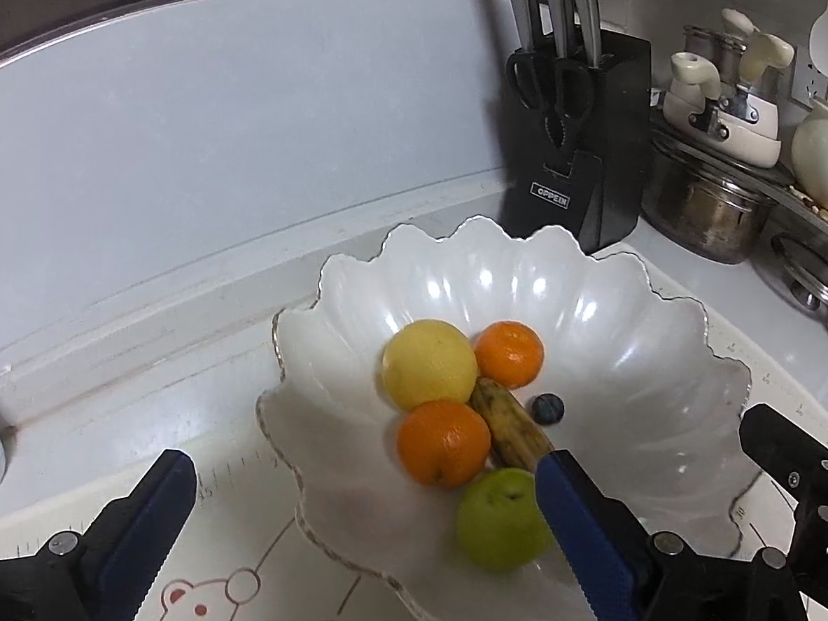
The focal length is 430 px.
To push the scalloped white bowl near (651,405) off the farther of the photo's left and right edges, which side of it do I poke, right or left?

right

If the scalloped white bowl near (651,405) were dragged vertically to the bottom of the photo, would the bottom-left quarter contain it?

no

